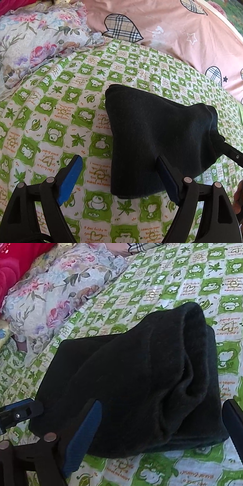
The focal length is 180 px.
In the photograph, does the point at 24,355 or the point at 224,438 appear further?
the point at 24,355

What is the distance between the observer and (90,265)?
493 mm

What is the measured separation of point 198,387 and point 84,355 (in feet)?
0.487

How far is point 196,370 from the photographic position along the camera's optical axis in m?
0.117

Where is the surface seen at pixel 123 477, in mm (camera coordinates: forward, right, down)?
(158, -3, 113)

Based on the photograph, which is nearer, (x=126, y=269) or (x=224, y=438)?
(x=224, y=438)

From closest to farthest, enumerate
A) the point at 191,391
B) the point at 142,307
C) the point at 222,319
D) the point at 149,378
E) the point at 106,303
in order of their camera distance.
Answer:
the point at 191,391 → the point at 149,378 → the point at 222,319 → the point at 142,307 → the point at 106,303

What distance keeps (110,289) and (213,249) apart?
0.868 feet

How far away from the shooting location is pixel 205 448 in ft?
0.432

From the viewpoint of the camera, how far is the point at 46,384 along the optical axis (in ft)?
0.777

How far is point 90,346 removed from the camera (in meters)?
0.221

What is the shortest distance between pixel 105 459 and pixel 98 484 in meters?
0.031

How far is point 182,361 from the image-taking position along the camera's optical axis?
118mm

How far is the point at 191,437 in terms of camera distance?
4.24 inches

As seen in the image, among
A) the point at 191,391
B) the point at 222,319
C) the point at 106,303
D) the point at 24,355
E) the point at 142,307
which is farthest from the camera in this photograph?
the point at 24,355

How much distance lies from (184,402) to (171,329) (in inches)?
2.21

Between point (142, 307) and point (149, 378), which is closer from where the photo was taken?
point (149, 378)

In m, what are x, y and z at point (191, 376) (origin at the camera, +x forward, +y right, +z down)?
(0.113, 0.046, 0.008)

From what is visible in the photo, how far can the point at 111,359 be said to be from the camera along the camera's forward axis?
16.1cm

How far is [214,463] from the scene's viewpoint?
11.9 centimetres

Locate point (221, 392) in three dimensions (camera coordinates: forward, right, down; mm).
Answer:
(152, 94, 28)

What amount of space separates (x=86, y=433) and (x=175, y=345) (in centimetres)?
8.2

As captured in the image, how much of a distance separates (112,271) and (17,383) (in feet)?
1.390
